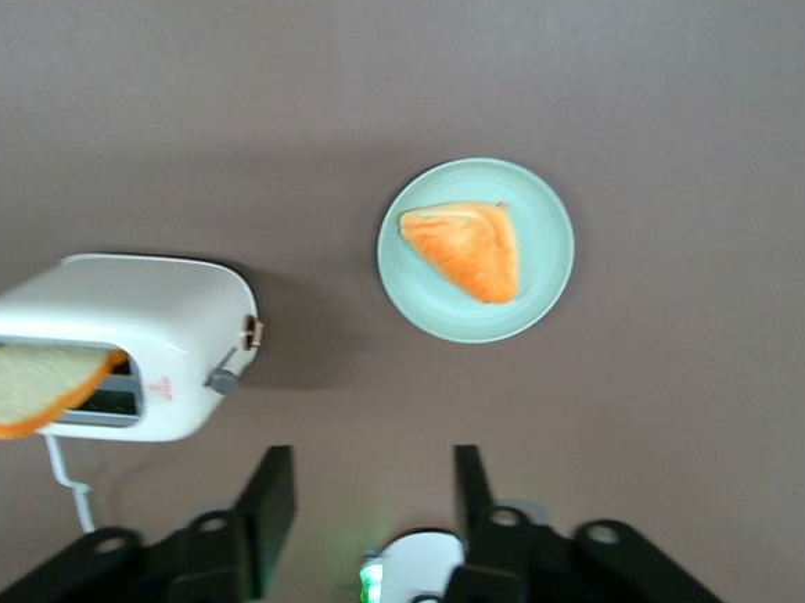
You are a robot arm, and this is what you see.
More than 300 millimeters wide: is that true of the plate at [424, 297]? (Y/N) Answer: N.
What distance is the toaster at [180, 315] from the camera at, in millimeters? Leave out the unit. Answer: 475
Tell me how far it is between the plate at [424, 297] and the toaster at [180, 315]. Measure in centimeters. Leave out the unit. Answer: 24.5
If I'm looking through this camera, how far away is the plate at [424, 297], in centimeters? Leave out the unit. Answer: 58.2
